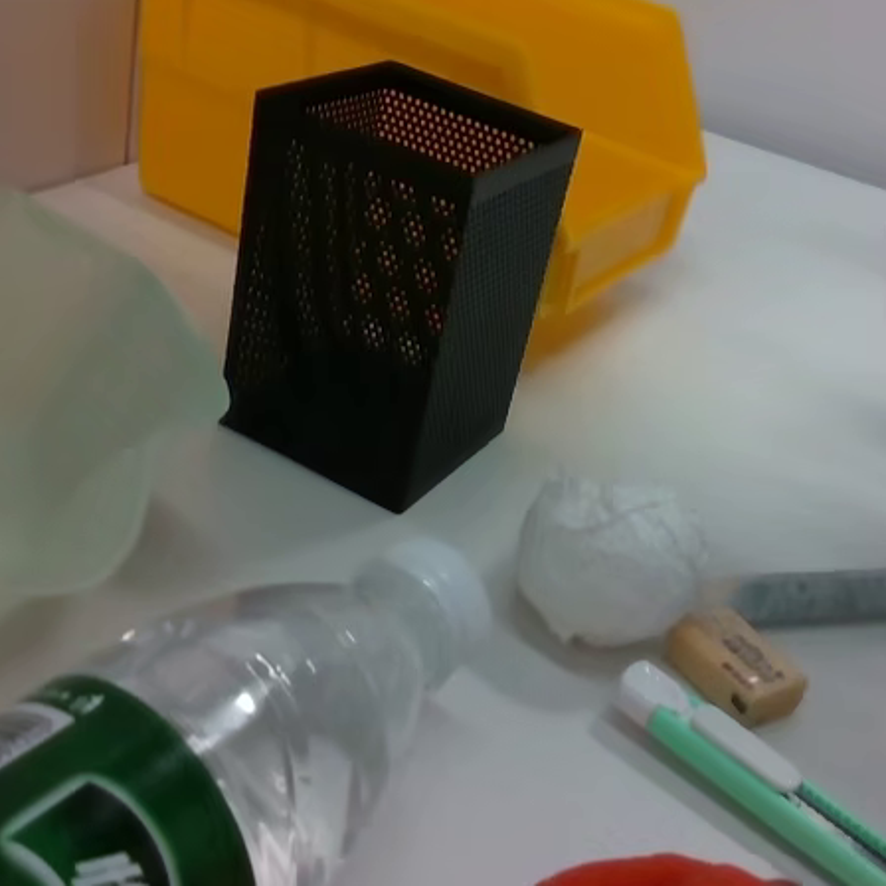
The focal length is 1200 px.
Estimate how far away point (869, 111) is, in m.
0.800
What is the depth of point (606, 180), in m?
0.532
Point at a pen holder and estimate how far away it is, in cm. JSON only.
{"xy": [396, 283], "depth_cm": 33.3}
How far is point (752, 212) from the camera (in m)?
0.689
